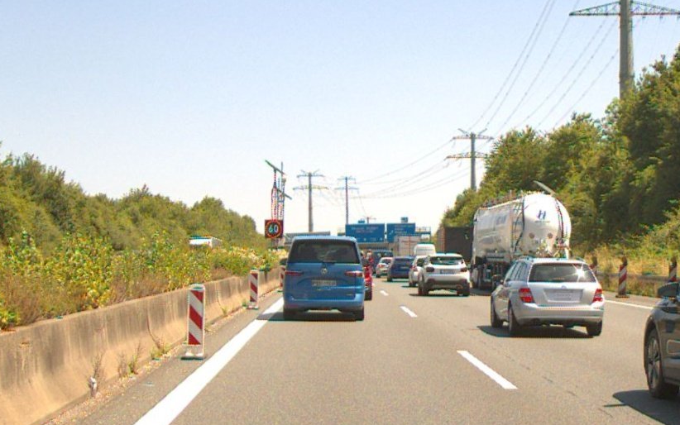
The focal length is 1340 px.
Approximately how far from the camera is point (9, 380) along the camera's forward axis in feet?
36.5

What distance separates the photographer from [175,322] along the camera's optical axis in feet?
73.8

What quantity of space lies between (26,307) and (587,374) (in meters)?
7.47

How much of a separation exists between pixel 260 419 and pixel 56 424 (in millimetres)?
1795

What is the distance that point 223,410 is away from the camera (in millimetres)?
12913

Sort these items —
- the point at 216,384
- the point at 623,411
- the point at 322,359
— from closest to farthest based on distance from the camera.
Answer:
the point at 623,411, the point at 216,384, the point at 322,359

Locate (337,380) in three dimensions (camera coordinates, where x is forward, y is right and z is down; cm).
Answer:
(1600, -3, 192)

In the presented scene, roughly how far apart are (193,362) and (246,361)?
77 cm

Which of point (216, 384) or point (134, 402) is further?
point (216, 384)

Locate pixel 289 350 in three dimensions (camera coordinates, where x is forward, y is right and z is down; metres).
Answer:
(20.76, -0.78, 2.05)

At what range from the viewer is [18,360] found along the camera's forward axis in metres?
11.5

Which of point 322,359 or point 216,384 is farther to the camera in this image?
point 322,359

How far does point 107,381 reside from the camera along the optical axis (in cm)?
1480

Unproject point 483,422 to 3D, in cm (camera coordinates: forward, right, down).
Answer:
(1202, 130, 182)

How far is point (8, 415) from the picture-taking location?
10.7 metres

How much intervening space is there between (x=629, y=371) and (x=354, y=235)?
14301 millimetres

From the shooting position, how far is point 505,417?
12.3 metres

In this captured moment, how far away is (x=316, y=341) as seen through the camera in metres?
22.8

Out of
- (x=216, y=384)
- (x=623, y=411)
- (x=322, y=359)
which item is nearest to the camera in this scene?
(x=623, y=411)

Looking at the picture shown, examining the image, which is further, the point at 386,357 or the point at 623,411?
the point at 386,357

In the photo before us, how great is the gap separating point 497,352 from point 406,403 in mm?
6978

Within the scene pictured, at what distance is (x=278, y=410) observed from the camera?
12.7 metres

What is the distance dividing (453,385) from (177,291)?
9.16m
